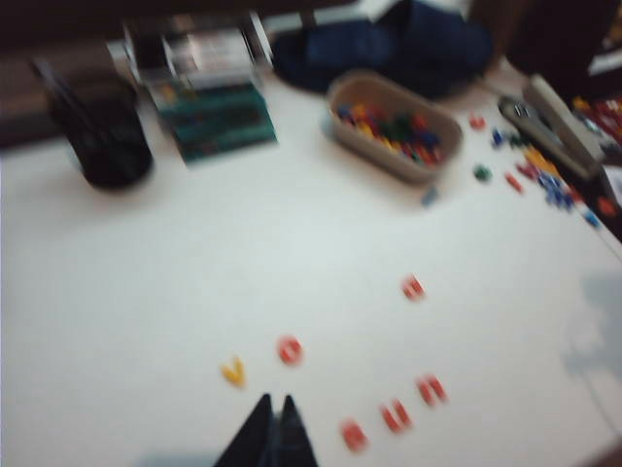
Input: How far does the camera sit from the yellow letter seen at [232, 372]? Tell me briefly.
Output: Roughly 17.4 in from the viewpoint.
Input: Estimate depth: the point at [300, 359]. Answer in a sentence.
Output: It's roughly 18.0 in from the lens.
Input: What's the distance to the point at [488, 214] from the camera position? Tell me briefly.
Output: About 23.1 in.
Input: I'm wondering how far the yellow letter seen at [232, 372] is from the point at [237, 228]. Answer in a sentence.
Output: It's about 6.8 in.
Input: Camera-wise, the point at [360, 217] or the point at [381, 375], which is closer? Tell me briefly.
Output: the point at [381, 375]
